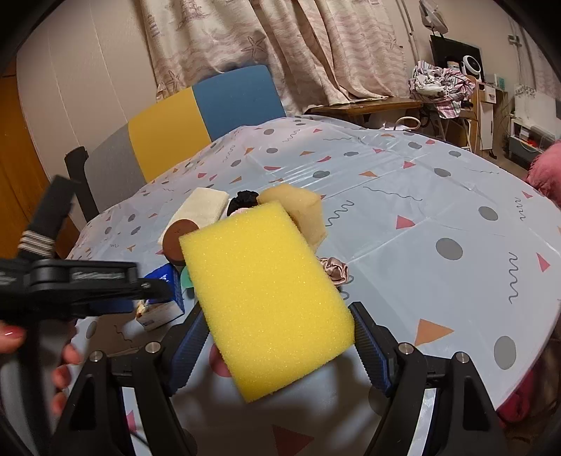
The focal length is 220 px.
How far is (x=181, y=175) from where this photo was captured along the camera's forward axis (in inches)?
27.63

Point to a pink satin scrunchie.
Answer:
(335,274)

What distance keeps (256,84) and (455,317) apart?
43.66 inches

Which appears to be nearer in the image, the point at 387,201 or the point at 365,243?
the point at 365,243

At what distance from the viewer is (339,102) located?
0.850m

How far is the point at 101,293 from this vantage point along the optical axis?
0.104m

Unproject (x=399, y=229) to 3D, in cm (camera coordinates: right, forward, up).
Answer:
(12.9, 20.5, 1.6)

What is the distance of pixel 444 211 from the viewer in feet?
0.667

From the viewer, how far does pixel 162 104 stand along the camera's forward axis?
76.4cm

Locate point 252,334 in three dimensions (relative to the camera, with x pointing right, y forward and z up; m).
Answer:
(-0.012, 0.095, -0.042)

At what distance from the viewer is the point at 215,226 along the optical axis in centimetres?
12.7

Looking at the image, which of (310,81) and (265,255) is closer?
(265,255)

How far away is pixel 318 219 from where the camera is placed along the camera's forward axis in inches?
8.19

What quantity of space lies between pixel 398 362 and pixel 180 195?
572 millimetres

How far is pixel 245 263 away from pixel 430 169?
34.4 cm

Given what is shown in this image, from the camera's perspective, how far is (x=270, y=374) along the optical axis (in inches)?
3.38

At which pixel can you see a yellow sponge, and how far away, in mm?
[267,298], 104 mm

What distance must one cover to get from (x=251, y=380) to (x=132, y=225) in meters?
0.529

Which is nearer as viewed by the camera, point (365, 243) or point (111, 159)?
point (365, 243)
